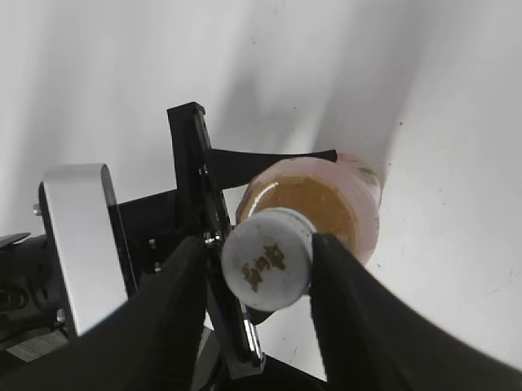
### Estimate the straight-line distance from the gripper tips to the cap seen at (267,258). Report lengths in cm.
0.4cm

